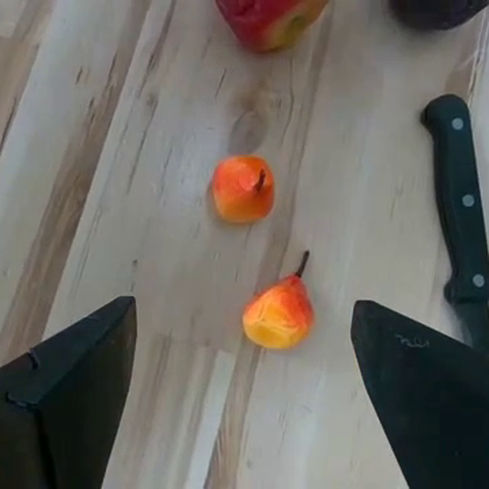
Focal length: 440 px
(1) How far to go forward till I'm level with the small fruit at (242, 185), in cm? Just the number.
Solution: 9
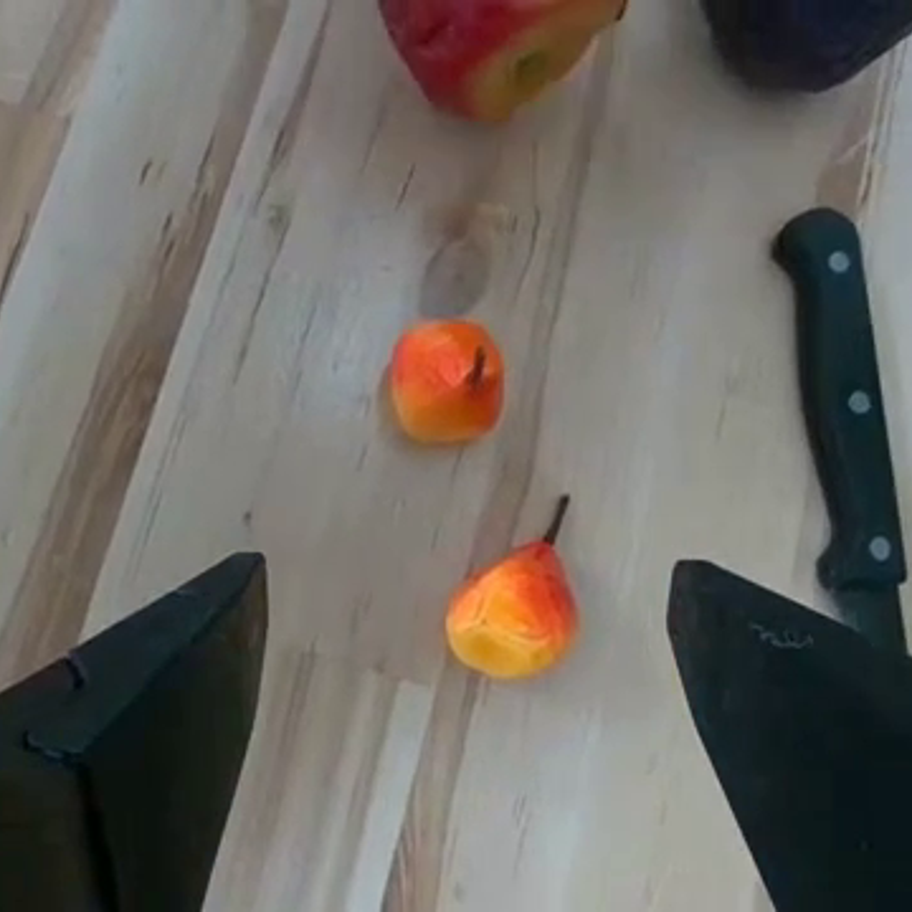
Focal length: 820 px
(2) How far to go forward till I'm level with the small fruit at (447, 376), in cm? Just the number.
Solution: 9
